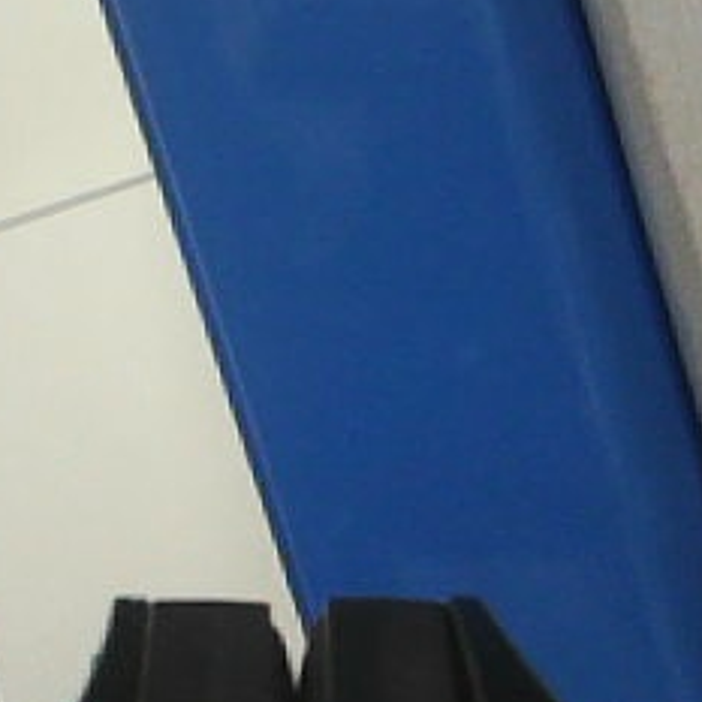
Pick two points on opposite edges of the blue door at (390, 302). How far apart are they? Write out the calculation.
Physical span ~ 5.5 cm
Opposite edges: (217, 352), (640, 231)
Span in pixels = sqrt((640 - 217)**2 + (352 - 231)**2) = 440 px
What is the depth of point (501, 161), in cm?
16.3
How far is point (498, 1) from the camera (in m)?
0.159
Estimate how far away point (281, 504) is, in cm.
18.5
